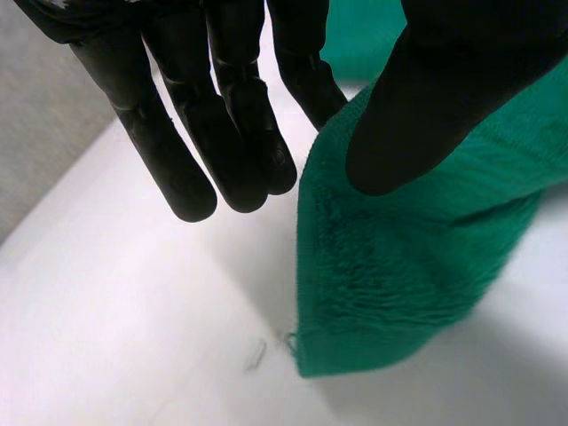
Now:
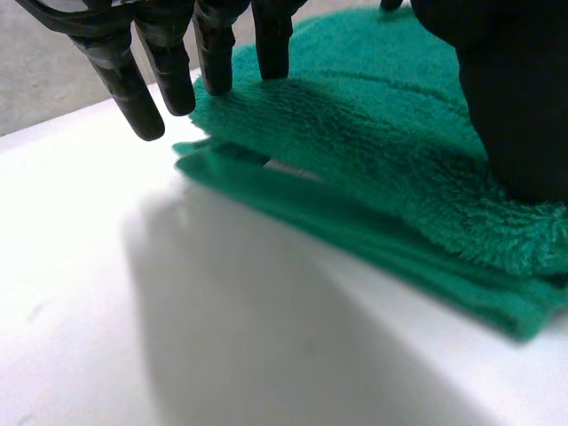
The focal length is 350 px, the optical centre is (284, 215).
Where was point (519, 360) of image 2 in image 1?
out of view
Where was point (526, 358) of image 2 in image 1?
out of view
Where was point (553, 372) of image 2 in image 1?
out of view
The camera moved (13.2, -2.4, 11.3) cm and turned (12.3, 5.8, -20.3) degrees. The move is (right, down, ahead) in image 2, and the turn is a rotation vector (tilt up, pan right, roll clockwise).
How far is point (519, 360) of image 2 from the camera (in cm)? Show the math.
In image 1: out of view, so can't triangulate
Depth by eye ≈ 17.0 cm
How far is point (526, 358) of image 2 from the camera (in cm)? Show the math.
In image 1: out of view, so can't triangulate
Depth by eye ≈ 17.0 cm
